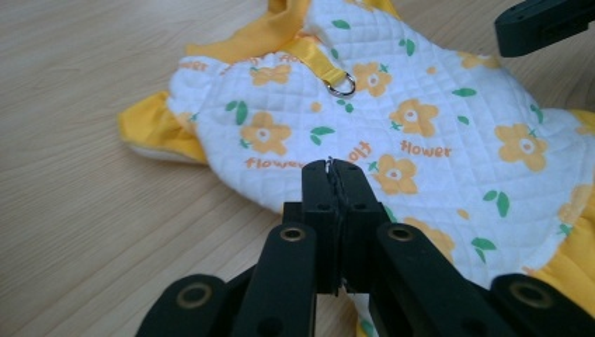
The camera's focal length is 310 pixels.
Report the depth value at the point at (507, 207). Measure in centimetres. Digits only.
16
Let me know the depth of the point at (215, 84). Measure in centimetres. Digits only.
19
I want to know how far the point at (197, 37) is from the camera. Measure in centimetres. Digits only.
25
Which is nearer to the camera, would you say: the point at (136, 55) or the point at (559, 226)?
point at (559, 226)
Estimate the distance between the camera and the point at (578, 87). Measure in centimetres. Digits only.
23
